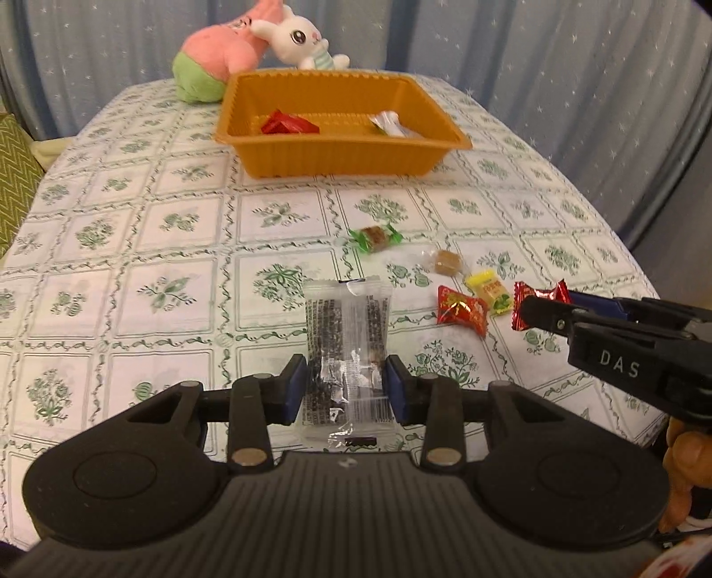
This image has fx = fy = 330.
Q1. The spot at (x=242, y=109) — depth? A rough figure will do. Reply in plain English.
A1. Approximately 38 cm.

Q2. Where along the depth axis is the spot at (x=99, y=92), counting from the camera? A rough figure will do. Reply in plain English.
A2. I'd say 73 cm.

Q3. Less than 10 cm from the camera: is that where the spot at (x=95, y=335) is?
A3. no

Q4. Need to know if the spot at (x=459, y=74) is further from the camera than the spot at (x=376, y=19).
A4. yes

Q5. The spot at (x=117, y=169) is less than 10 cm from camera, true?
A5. no

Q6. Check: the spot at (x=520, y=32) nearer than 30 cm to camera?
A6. no

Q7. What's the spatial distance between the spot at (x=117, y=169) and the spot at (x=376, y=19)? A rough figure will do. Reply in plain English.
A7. It comes to 64 cm.

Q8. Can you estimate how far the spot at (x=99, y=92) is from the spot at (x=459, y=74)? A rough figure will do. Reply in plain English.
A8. It's about 114 cm.

